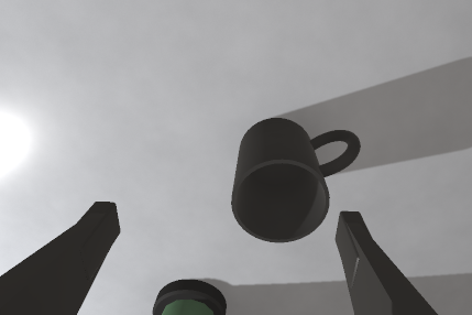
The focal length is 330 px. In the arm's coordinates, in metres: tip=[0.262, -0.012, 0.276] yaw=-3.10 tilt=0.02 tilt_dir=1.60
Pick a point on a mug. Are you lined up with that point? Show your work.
Mug: at (284, 187)
Where the gripper would land: (247, 100)
Offset right in the image ≈ 0.040 m
Offset up in the image ≈ -0.083 m
Image right, in the arm's axes = (cos(yaw), sin(yaw)) = (cos(-3.10), sin(-3.10)) = (-0.999, -0.042)
Image up, in the arm's axes = (-sin(yaw), cos(yaw)) = (0.042, -0.999)
Move = offset right * image right + offset up * image up = 0.040 * (-0.999, -0.042) + (-0.083) * (0.042, -0.999) = (-0.043, 0.081) m
New position = tip + move = (0.262, -0.012) + (-0.043, 0.081) = (0.219, 0.069) m
Distance to move = sqrt((-0.043)^2 + 0.081^2) = 0.092 m
Lined up (within 0.02 m)? 0.092 >= 0.02, so no
